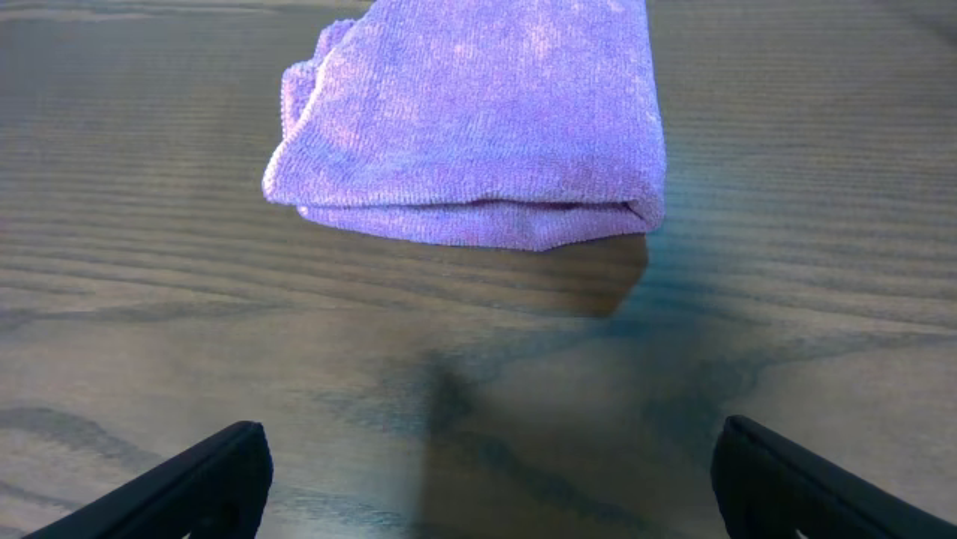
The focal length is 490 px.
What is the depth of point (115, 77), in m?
0.276
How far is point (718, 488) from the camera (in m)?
0.088
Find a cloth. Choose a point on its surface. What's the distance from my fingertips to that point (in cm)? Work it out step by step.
Where the fingertips would meet: at (477, 443), depth ≈ 9.5 cm
Cloth: at (473, 135), depth ≈ 18.2 cm
Ahead = object depth − fingertip depth = 18.2 − 9.5 = 8.7 cm
Right of the fingertips ≈ -0.2 cm
Down from the fingertips ≈ -8.4 cm
Total distance = √(ahead² + right² + down²) = √(8.7² + (-0.2)² + (-8.4)²) = 12.1 cm
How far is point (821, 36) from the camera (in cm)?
23.1
